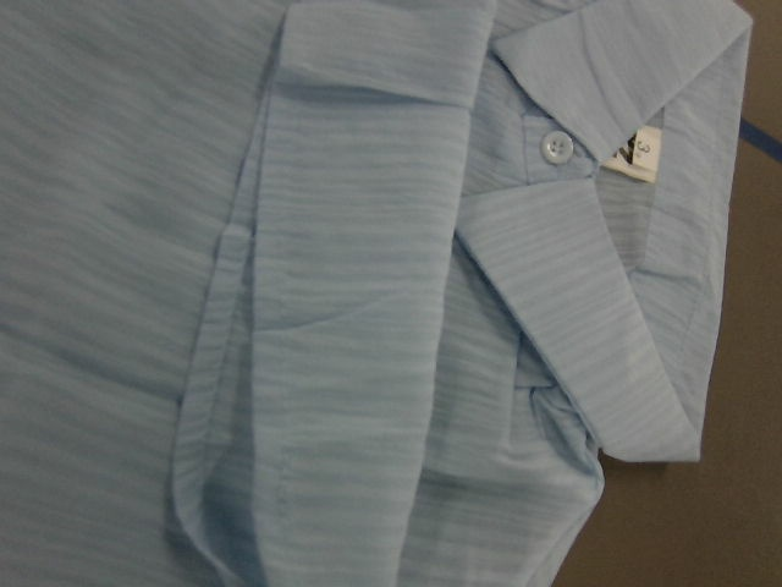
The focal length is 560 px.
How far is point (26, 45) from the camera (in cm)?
15.3
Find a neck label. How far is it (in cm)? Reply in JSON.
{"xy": [633, 149], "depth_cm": 22.4}
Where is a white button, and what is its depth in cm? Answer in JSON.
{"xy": [556, 147], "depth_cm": 20.9}
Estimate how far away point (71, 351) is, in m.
0.14
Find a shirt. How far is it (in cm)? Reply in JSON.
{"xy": [342, 307], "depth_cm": 16.5}
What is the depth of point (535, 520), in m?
0.17
